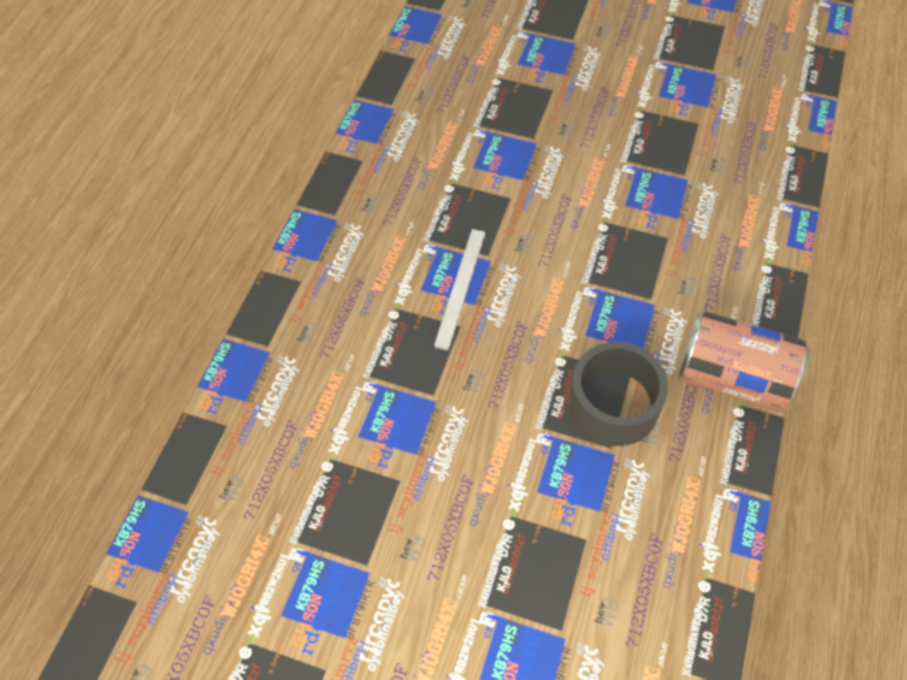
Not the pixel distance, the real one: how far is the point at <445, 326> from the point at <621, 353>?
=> ~7.4 inches
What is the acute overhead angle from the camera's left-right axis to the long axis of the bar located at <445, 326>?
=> ~75°
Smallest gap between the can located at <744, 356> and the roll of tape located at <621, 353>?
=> ~0.7 inches
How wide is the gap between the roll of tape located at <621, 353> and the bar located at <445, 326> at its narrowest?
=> ~5.3 inches
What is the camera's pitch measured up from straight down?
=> ~31°
